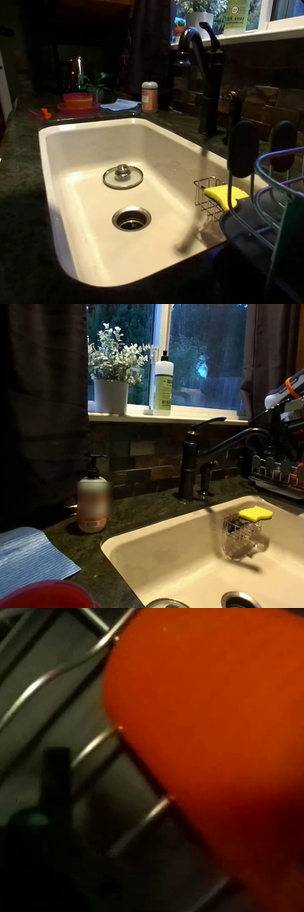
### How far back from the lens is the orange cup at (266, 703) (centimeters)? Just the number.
15.3

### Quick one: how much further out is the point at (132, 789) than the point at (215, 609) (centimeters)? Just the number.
7.9

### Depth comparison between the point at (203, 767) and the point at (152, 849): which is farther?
point at (152, 849)

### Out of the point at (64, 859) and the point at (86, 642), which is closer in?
point at (64, 859)

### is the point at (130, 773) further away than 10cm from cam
yes

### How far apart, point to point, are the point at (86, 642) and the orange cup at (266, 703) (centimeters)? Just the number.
11.9

